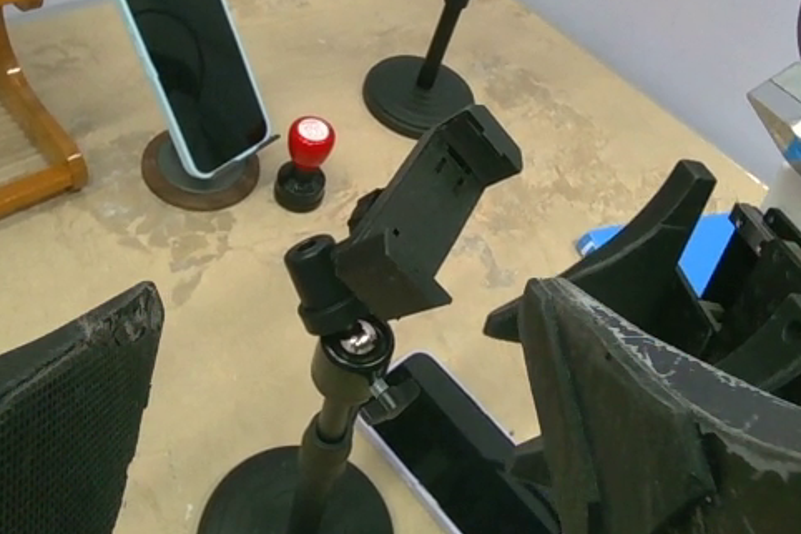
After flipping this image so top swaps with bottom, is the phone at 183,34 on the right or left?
left
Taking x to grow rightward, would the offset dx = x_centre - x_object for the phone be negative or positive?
positive
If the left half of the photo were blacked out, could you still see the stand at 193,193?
no
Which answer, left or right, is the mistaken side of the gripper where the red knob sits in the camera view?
right
